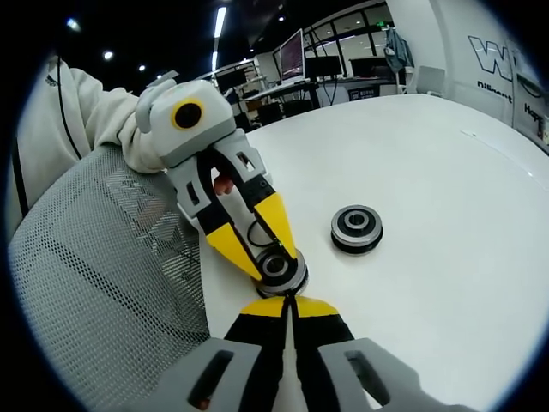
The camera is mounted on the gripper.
[request] How far does the wheel at <282, 269> lie from the point of view of this shot?
[reply] Roughly 12.1 cm.
[request] Judging by depth only, is the surface at <256, 126> nearer to the viewer than the surface at <270, 72>?
[reply] Yes.
[request] Give me the range from the camera to the surface at <380, 263>.
[reply] Roughly 12.0 cm.
[request] Need to know the nearer one: the surface at <259, 69> or the surface at <375, 109>.
[reply] The surface at <375, 109>.
[request] How far is the surface at <395, 287> from where the picture was taken?
[reply] Roughly 10.2 cm.
